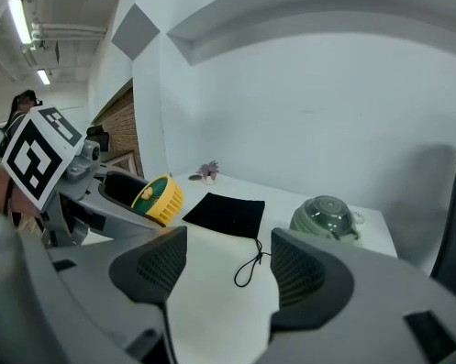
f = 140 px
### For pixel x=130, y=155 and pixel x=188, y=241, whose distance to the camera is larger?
pixel x=130, y=155

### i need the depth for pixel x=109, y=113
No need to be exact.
178 centimetres

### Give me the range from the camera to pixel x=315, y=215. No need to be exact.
14 centimetres

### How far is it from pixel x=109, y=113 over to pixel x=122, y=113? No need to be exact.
84 centimetres

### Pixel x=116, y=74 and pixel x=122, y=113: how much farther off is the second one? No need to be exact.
45 centimetres

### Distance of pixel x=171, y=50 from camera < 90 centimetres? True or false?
true

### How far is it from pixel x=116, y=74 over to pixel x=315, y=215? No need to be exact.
186 centimetres

